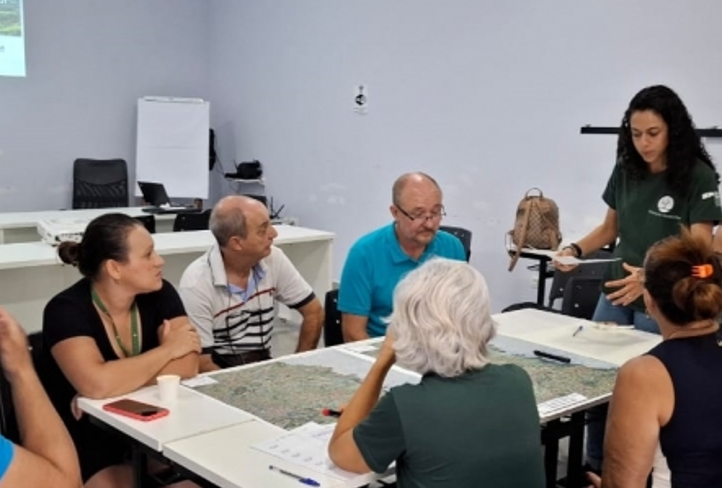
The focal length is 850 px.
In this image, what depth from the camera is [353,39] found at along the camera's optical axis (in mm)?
6968

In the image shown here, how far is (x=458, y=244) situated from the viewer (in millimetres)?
3425

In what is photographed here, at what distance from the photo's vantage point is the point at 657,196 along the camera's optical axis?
319cm

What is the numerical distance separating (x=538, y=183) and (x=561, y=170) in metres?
0.19

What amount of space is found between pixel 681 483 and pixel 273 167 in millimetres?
6352

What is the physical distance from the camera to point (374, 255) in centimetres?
315

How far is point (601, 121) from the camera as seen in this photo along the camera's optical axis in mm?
5407

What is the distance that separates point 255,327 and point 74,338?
900 mm

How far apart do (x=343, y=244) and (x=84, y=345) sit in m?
5.11

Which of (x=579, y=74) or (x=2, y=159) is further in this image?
(x=2, y=159)

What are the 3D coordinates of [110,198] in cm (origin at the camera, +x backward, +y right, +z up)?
(-747, -219, 40)

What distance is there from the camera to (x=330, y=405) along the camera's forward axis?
225cm

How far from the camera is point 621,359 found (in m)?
2.77

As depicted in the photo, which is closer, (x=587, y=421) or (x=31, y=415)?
(x=31, y=415)

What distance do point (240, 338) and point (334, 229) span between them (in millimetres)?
4404

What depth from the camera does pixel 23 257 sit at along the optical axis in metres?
4.56

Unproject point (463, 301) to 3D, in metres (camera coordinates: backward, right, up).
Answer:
(-1.72, 0.21, -0.12)

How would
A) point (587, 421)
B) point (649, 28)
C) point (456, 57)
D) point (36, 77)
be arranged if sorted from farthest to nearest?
1. point (36, 77)
2. point (456, 57)
3. point (649, 28)
4. point (587, 421)

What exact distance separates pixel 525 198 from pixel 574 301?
181 centimetres

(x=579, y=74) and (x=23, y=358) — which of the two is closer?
(x=23, y=358)

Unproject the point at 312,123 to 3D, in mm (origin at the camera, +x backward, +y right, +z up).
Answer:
(-7445, -417, 1045)

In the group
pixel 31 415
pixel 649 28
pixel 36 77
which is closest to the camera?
pixel 31 415

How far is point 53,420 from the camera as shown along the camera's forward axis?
162cm
